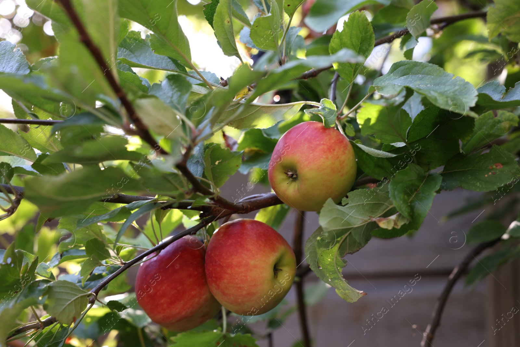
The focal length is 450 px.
What is the depth value of the apple at (x=249, y=267)? Roughly 13.2 in.
What is the depth value of the brown branch at (x=128, y=198)? Roughly 12.9 in.
What is the depth value of the cluster of apples? Roughly 13.5 in.
What is the depth value of the tree branch at (x=402, y=34)? Roughly 16.9 in.
What is the depth value of pixel (x=505, y=7)? Roughly 17.0 in.
